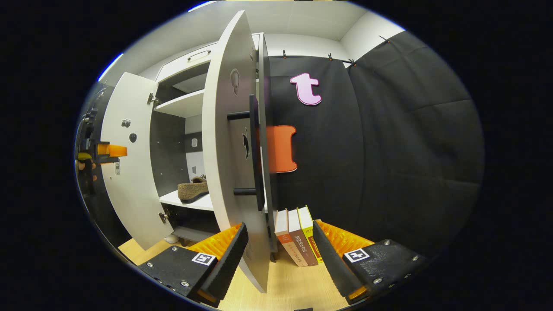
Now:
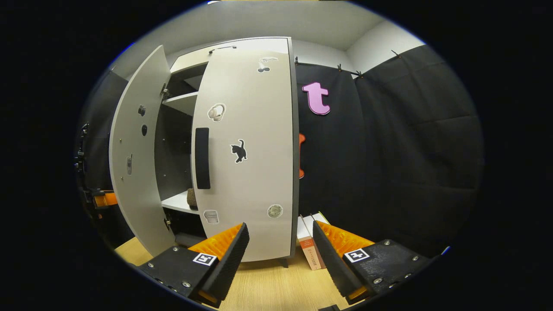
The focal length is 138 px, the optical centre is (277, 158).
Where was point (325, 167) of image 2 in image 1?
[319, 159]
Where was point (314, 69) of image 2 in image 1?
[303, 60]
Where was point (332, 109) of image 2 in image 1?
[324, 99]
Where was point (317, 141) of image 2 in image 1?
[309, 133]
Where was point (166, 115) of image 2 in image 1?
[159, 120]
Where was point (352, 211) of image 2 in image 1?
[350, 204]
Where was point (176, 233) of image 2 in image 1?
[175, 227]
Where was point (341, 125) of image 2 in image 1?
[334, 114]
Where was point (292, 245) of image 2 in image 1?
[273, 240]
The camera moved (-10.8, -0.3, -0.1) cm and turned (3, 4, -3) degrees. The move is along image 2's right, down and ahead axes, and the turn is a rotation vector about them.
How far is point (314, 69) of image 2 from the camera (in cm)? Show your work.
Match in image 1: (303, 60)
Lens distortion: too large to triangulate
Estimated depth ≈ 88.5 cm
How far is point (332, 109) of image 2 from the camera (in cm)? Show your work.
Match in image 1: (324, 99)
Lens distortion: too large to triangulate
Estimated depth ≈ 83.7 cm
